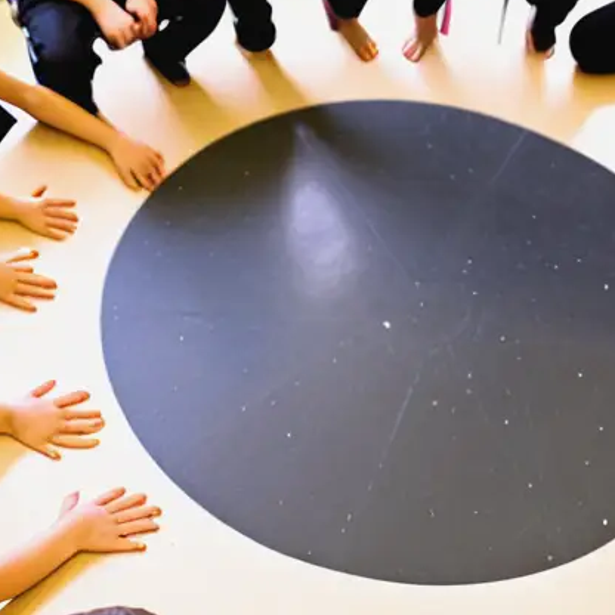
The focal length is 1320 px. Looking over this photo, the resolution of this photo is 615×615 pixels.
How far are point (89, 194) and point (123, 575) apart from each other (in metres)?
0.87

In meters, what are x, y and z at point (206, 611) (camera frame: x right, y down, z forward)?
(-0.15, 0.46, 2.01)

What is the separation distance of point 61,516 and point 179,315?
1.51 ft

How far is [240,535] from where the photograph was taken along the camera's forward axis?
6.88 feet

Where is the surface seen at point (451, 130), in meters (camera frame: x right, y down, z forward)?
(0.31, -0.37, 2.77)

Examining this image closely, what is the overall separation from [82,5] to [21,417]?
1.09 metres

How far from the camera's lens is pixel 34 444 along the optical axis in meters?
2.22

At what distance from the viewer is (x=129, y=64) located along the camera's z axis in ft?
9.62

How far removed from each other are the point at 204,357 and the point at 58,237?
42 centimetres

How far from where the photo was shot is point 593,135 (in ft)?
9.01

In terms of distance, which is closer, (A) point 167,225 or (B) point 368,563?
(B) point 368,563

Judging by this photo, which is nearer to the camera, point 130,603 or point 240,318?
point 130,603

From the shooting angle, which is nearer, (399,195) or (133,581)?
(133,581)

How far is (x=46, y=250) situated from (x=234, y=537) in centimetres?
74

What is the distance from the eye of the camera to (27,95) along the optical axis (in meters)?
2.72

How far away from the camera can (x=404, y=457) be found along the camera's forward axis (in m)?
2.19

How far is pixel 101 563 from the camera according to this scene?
6.80 ft

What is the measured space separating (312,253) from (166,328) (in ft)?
1.07

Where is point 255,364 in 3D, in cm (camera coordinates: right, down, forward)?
(-9, 10, 233)

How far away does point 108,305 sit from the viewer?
7.98 feet

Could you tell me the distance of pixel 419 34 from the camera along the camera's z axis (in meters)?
2.99
